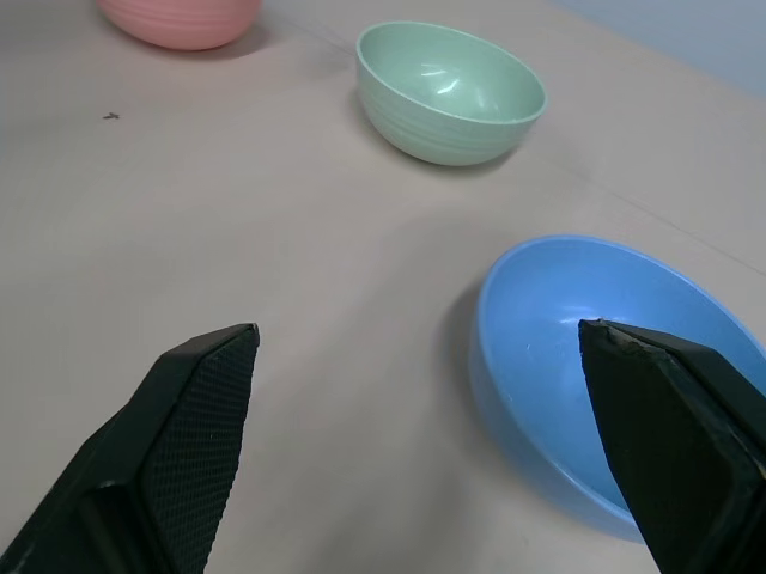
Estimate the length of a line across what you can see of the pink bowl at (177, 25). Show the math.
True size ≈ 9.1 cm
Edge pixels: (115, 25), (250, 25)
Apparent size = 250 - 115 = 135 px
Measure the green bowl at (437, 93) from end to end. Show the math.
True size ≈ 11.4 cm
Edge pixels: (358, 62), (528, 130)
Apparent size = √((528 - 358)² + (130 - 62)²) = 183 px
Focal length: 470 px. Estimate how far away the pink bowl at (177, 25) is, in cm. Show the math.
Depth = focal length · true size / apparent size = 470 · 9.1 / 135 = 31.7 cm
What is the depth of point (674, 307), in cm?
23.4
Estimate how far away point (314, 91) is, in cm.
35.6
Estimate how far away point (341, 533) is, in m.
0.17
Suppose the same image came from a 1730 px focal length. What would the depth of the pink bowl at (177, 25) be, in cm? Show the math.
Depth = focal length · true size / apparent size = 1730 · 9.1 / 135 = 116.6 cm
